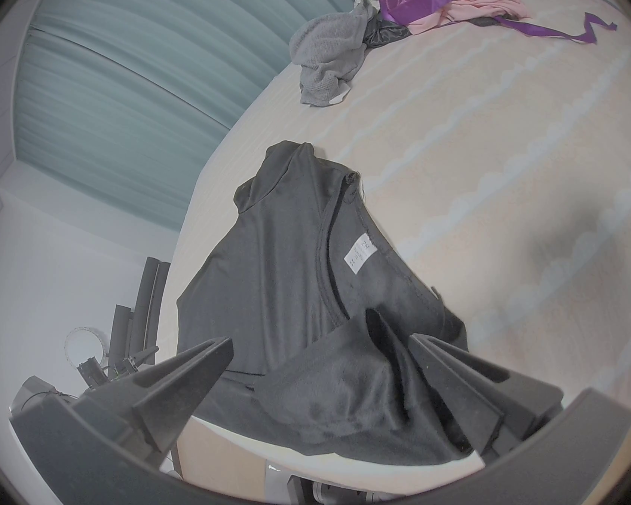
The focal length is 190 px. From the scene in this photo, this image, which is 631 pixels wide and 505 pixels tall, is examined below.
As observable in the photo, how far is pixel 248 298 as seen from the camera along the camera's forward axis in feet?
0.865

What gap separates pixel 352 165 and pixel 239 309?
0.817 ft

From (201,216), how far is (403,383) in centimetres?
79.0

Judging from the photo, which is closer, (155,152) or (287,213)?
(287,213)

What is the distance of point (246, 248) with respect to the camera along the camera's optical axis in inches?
12.25

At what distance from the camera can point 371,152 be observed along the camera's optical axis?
0.197 m

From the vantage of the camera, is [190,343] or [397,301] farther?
[190,343]

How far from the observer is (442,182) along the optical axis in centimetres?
13.6

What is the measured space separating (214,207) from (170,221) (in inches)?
86.97

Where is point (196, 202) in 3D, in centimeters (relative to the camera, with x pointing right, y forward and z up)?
(-61.6, 89.3, 25.3)

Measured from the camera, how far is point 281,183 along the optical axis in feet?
0.954

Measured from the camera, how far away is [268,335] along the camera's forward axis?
211 mm

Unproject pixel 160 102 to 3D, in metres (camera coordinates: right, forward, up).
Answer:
(-1.196, 0.981, 1.133)

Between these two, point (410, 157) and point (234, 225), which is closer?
point (410, 157)

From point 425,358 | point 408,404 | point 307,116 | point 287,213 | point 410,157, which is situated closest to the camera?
point 425,358

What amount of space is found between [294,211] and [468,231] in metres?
0.195

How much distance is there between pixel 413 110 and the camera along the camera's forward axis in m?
0.171

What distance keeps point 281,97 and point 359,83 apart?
41.1 cm

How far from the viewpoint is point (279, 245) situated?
25.2 centimetres

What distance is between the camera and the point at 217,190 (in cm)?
62.1

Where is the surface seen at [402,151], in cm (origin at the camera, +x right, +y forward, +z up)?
(8.8, 17.0, 10.1)

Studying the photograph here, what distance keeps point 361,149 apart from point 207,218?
22.08 inches

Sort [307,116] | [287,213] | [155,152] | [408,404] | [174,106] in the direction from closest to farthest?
[408,404]
[287,213]
[307,116]
[174,106]
[155,152]
